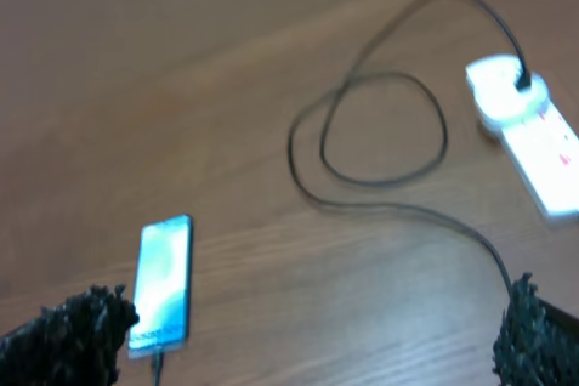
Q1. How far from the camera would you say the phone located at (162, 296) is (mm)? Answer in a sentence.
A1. Seen from the camera, the phone located at (162, 296) lies at a depth of 470 millimeters.

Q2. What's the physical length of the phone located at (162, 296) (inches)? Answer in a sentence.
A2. In the real world, the longest dimension of the phone located at (162, 296) is about 6.3 inches.

